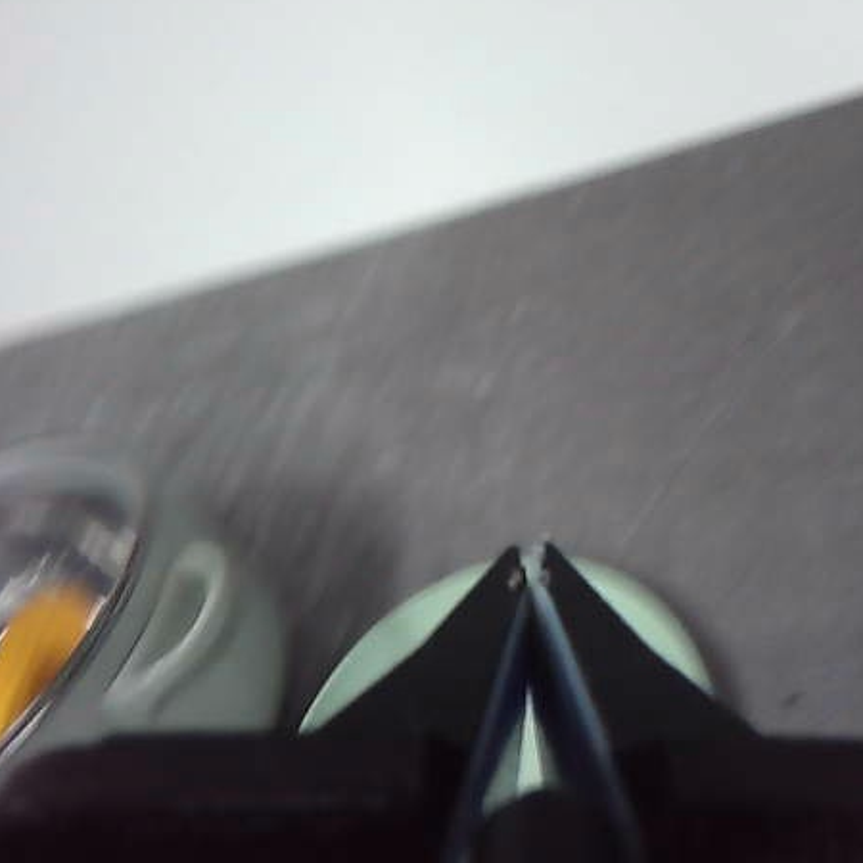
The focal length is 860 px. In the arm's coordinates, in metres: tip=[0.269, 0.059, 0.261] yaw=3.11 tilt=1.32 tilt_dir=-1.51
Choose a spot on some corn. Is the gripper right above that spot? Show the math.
Corn: at (18, 662)
Spot straight below the gripper: below the image
Gap right in the image: about -0.323 m
Gap up in the image: about 0.175 m
Image right, in the arm's axes = (cos(yaw), sin(yaw)) = (cos(3.11), sin(3.11)) = (-1.000, 0.032)
Image up, in the arm's axes = (-sin(yaw), cos(yaw)) = (-0.032, -1.000)
Move = gap right * image right + gap up * image up = -0.323 * (-1.000, 0.032) + 0.175 * (-0.032, -1.000) = (0.317, -0.185) m
New position = tip + move = (0.269, 0.059) + (0.317, -0.185) = (0.586, -0.126) m
Length of the move = sqrt(0.317^2 + (-0.185)^2) = 0.367 m
Lined up (within 0.02 m)? 0.367 >= 0.02, so no
